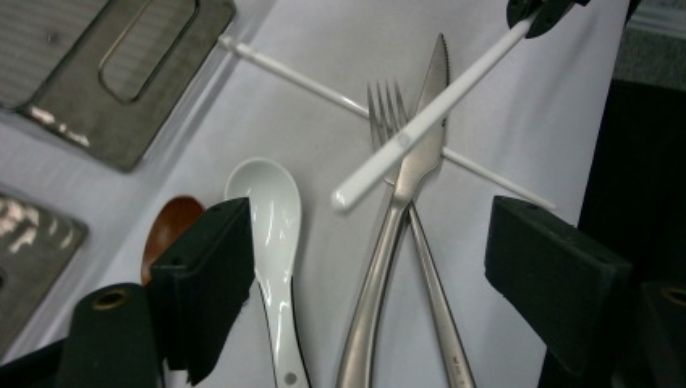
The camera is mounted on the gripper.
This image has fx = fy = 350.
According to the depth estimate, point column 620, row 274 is 6.2 cm from the camera.
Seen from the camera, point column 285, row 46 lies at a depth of 25.1 cm.
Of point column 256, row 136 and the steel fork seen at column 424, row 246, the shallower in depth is the steel fork seen at column 424, row 246.
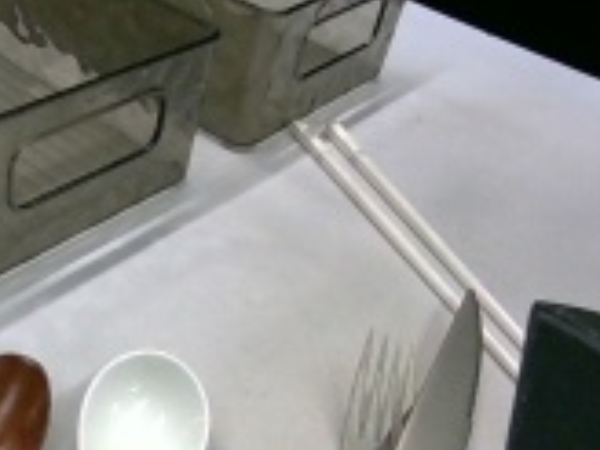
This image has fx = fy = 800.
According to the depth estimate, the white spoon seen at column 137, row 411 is 25.3 cm from the camera.
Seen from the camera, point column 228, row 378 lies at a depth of 29.5 cm.
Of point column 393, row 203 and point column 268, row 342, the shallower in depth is point column 268, row 342.
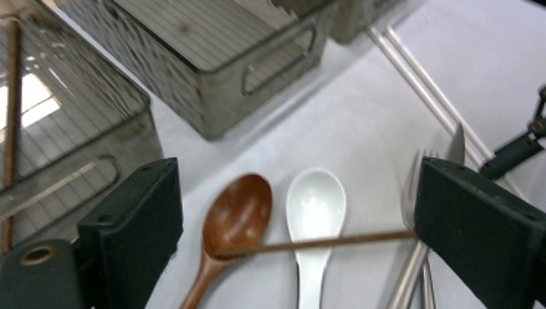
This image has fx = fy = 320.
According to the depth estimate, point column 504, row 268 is 6.7 cm from the camera.
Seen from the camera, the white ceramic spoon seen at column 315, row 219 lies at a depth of 22.1 cm.
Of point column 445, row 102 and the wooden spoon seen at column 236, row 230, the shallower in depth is the wooden spoon seen at column 236, row 230.
